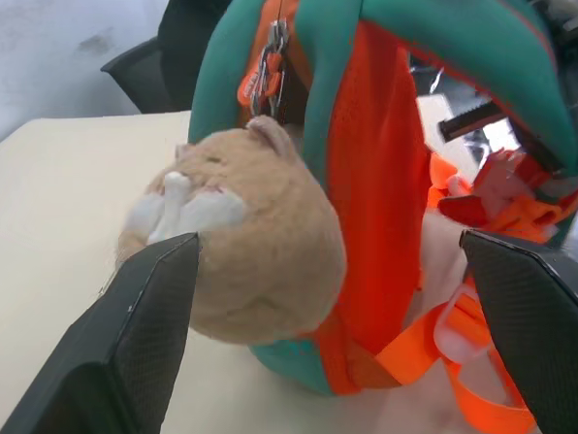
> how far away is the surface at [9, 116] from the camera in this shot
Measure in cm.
74.6 cm, roughly.
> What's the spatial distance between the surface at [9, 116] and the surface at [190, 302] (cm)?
My estimate is 87.1 cm.
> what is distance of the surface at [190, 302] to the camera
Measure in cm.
9.0 cm or so.
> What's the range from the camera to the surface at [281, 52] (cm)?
15.4 cm or so.
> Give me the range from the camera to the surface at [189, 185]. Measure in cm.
Maybe 11.0 cm.
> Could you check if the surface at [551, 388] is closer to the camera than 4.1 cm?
No
